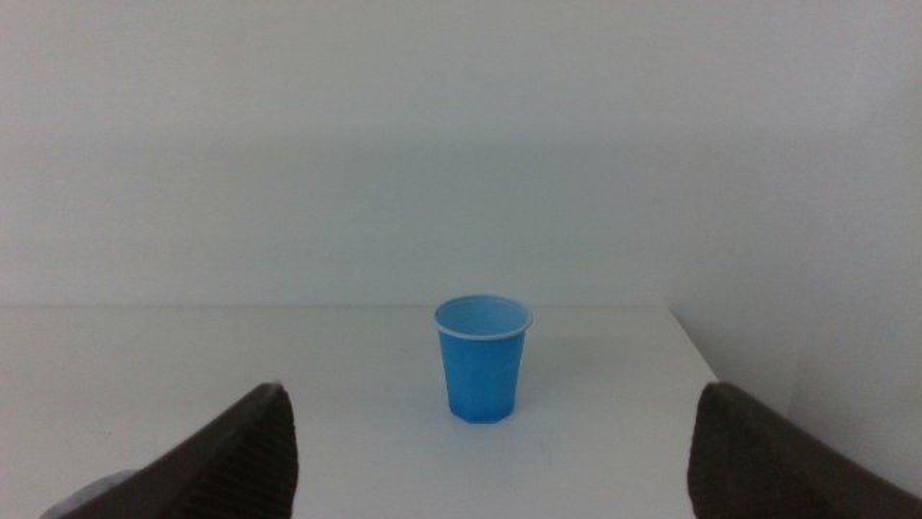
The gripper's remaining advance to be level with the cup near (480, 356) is 11.7in.
